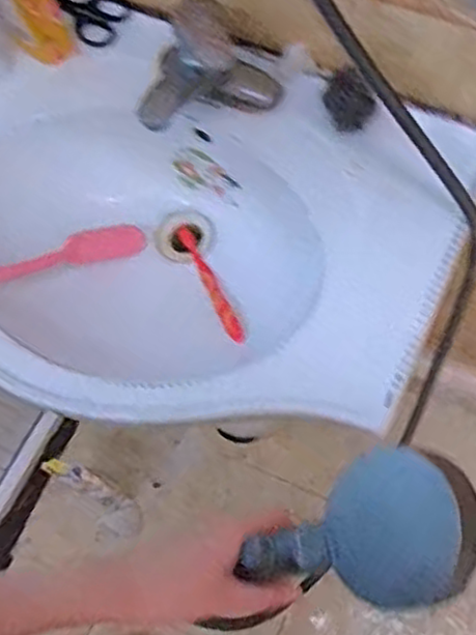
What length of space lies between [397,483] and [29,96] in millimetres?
634

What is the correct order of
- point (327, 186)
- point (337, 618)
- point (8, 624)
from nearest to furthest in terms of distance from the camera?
1. point (8, 624)
2. point (327, 186)
3. point (337, 618)

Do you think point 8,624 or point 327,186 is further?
point 327,186

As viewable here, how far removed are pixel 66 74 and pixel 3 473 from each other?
776mm

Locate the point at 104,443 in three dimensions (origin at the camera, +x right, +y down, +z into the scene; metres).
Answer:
(-0.243, 0.236, 1.415)

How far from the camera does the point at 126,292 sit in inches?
30.18

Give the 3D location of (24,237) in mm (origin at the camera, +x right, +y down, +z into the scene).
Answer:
(-222, -86, 803)

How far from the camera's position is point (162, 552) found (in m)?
1.37

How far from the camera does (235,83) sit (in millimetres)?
706

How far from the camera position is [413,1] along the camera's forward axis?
0.59 metres

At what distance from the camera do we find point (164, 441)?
4.615 ft

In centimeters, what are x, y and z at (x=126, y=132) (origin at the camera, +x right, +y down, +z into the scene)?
(-12.0, -20.7, 81.7)

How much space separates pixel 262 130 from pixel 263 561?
460mm

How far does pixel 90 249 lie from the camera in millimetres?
790

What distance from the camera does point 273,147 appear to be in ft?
2.44

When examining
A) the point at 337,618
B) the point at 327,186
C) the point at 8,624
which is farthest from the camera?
the point at 337,618

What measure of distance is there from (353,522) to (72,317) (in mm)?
414

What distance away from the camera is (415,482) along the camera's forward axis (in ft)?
1.25

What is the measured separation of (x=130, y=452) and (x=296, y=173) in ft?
2.71

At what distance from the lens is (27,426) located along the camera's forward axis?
135.6cm

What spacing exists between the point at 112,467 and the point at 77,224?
70.8cm
